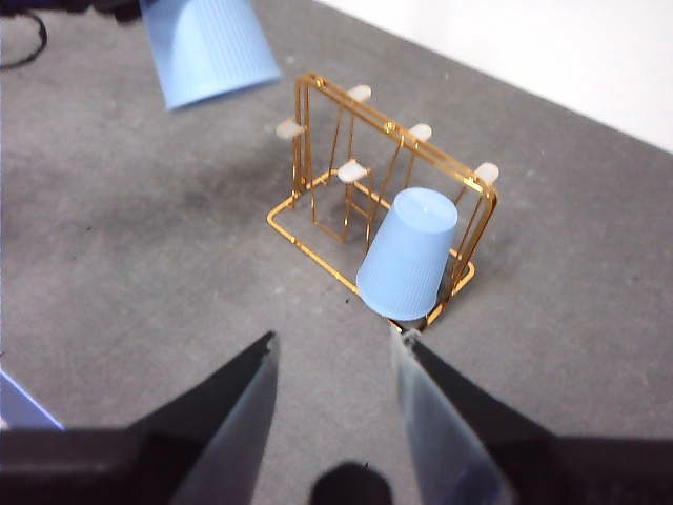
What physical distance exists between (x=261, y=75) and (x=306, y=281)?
0.831ft

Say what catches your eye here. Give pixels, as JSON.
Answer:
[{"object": "black cable", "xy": [43, 38]}]

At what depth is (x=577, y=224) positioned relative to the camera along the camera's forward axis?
610 mm

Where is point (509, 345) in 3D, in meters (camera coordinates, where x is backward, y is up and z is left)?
(-0.494, -0.098, -0.171)

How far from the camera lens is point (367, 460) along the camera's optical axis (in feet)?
1.356

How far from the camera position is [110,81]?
0.688m

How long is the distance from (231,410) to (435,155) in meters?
0.356

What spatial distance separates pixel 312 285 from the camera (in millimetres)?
515

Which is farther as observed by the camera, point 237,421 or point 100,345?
point 100,345

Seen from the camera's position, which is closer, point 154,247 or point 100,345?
point 100,345

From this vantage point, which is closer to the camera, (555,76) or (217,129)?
(217,129)

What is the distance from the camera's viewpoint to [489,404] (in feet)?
0.303

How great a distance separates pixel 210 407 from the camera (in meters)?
0.087

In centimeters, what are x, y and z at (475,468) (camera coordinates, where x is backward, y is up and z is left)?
(-8.0, -3.6, -2.2)

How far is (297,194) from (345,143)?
0.125 metres

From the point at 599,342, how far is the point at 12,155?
71.5cm

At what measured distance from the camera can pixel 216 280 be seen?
50.5 centimetres

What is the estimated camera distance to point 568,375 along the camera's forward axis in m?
0.481
